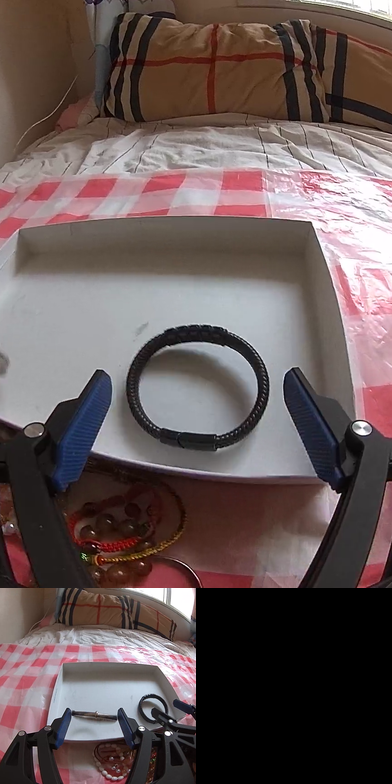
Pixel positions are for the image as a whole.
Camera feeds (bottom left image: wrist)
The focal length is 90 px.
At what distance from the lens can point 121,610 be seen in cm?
57.5

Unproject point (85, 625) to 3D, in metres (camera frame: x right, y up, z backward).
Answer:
(-0.095, 0.479, -0.642)

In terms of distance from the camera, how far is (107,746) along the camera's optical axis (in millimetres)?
130

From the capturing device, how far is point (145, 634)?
1.921 ft

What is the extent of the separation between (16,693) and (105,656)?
32.2 centimetres

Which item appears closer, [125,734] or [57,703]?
[125,734]

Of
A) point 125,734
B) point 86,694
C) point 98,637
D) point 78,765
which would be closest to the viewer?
point 125,734

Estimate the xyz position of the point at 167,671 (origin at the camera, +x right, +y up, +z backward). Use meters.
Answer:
(0.287, 0.060, -0.306)

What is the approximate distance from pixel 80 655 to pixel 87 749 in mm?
326

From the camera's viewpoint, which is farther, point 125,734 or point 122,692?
point 122,692

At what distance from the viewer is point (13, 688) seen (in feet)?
0.599

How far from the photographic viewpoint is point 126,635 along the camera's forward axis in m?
0.572

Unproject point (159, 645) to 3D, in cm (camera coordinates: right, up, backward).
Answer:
(44.3, 28.1, -52.5)

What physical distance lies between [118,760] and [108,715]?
8.8 cm

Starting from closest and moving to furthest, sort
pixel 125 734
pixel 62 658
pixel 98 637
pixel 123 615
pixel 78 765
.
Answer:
pixel 125 734, pixel 78 765, pixel 62 658, pixel 98 637, pixel 123 615

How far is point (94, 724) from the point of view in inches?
6.48

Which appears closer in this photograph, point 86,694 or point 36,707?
point 36,707

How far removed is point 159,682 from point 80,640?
42.8 cm

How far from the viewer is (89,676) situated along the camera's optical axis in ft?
0.818

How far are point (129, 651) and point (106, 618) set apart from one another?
0.432m

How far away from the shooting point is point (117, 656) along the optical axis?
35.9cm

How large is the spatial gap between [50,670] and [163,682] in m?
0.344

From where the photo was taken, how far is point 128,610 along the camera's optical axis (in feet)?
1.981
